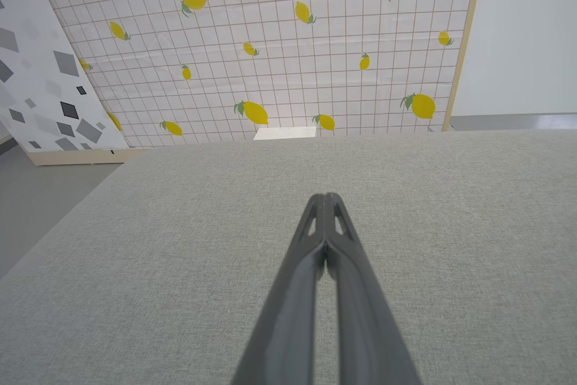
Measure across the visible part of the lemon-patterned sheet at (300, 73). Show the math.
Physical size ≈ 127.1 cm
Opposite edges: (87, 73), (454, 73)
Apparent size = 454 − 87 = 367 px
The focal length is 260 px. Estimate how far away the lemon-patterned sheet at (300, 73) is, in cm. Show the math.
Depth = focal length × physical size ÷ apparent size = 260 × 127.1 ÷ 367 = 90.0 cm
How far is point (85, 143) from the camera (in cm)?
112.6
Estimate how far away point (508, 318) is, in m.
0.191
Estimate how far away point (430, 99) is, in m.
0.882
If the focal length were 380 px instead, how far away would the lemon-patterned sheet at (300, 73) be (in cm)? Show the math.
Depth = focal length × physical size ÷ apparent size = 380 × 127.1 ÷ 367 = 131.6 cm
